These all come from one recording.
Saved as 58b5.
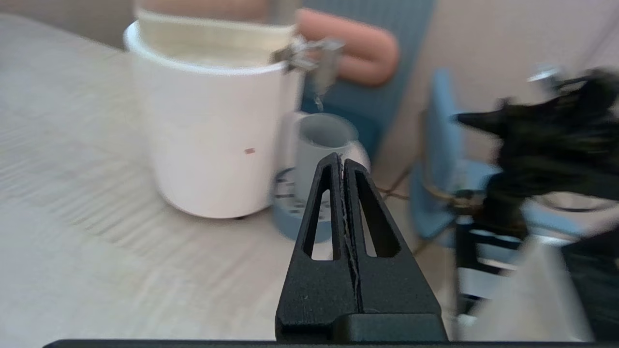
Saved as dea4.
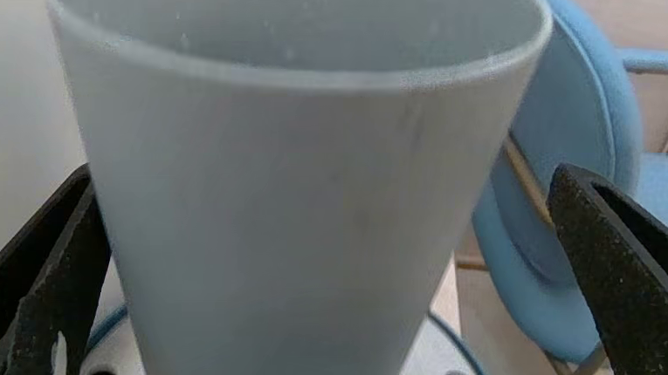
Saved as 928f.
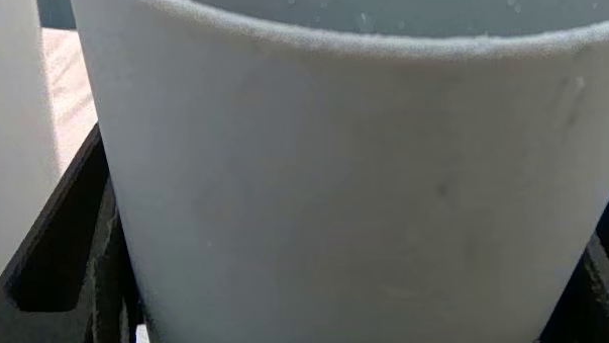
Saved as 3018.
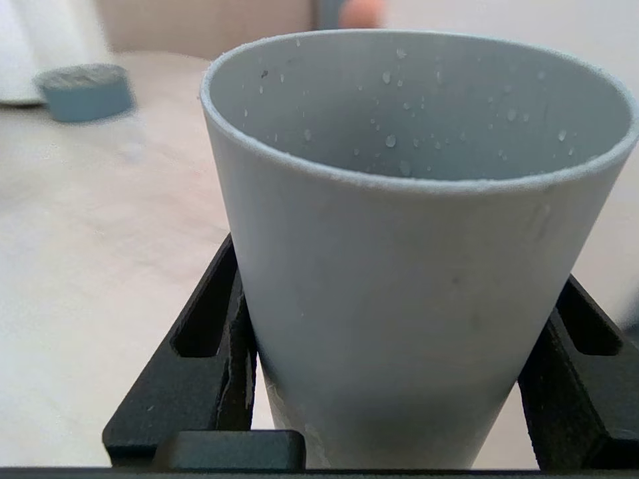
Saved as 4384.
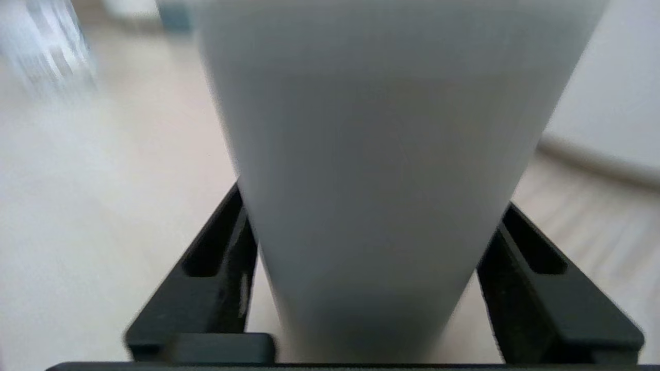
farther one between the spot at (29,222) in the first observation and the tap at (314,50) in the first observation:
The spot at (29,222) in the first observation
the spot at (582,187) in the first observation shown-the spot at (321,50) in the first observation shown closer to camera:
The spot at (321,50) in the first observation shown
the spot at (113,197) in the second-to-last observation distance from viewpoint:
0.519 metres
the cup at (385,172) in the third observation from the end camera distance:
0.062 metres
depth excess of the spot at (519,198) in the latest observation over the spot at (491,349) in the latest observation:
0.081 metres
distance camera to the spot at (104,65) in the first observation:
0.822 metres
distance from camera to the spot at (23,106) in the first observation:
0.654 metres
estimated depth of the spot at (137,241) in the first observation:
0.448 metres
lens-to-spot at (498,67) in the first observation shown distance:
1.180 metres
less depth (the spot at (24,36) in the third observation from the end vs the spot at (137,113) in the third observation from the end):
The spot at (137,113) in the third observation from the end
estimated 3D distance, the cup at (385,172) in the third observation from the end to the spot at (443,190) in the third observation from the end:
0.006 metres
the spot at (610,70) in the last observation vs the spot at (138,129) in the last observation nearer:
The spot at (610,70) in the last observation
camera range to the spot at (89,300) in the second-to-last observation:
0.370 metres
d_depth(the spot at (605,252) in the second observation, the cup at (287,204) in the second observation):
0.028 metres
